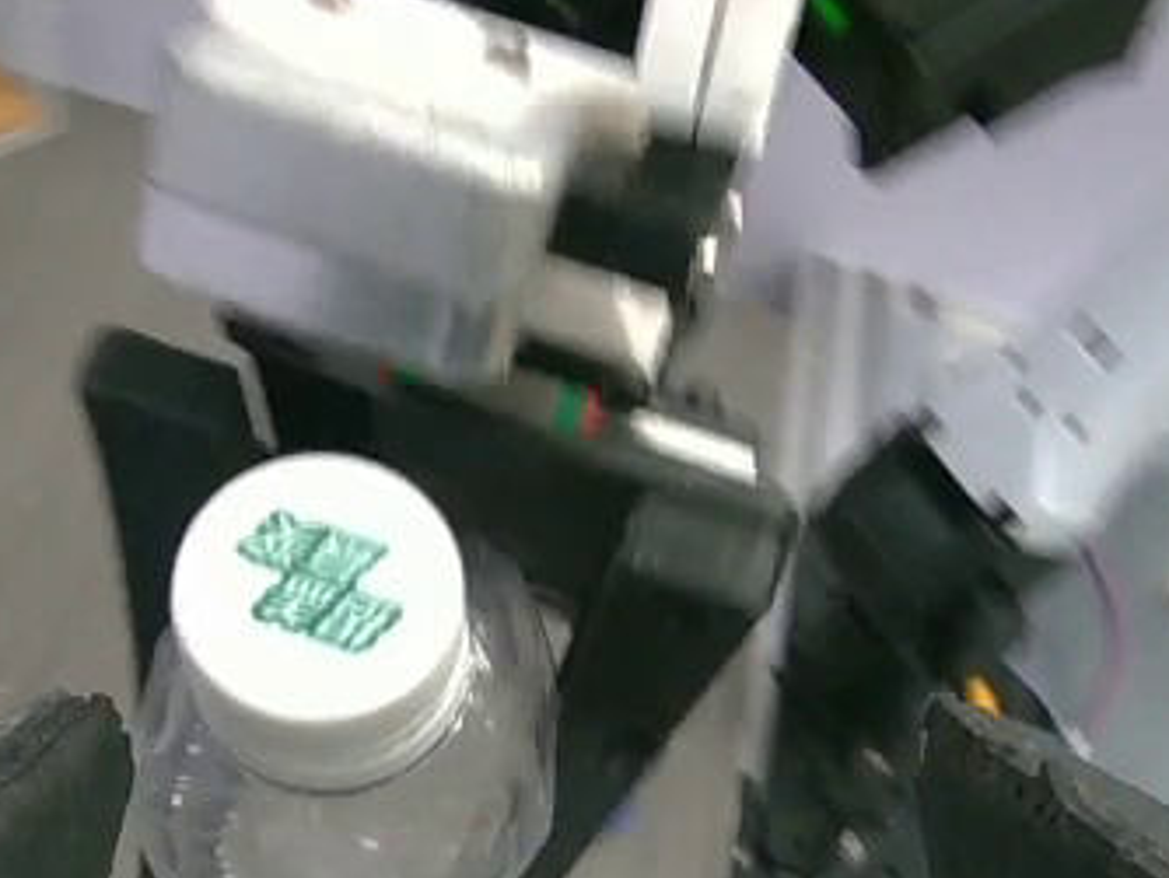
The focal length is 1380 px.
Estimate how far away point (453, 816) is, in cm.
16.8
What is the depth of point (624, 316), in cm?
18.2
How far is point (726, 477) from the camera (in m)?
0.189
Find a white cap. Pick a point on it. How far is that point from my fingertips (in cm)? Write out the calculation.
Where the fingertips would meet: at (518, 728), depth ≈ 14.9 cm
White cap: at (316, 571), depth ≈ 13.7 cm
Forward = object depth - fingertip depth = 13.7 - 14.9 = -1.2 cm
Right of the fingertips ≈ -2.0 cm
Down from the fingertips ≈ -1.7 cm
Straight-line distance = √(forward² + right² + down²) = √((-1.2)² + (-2.0)² + (-1.7)²) = 2.9 cm
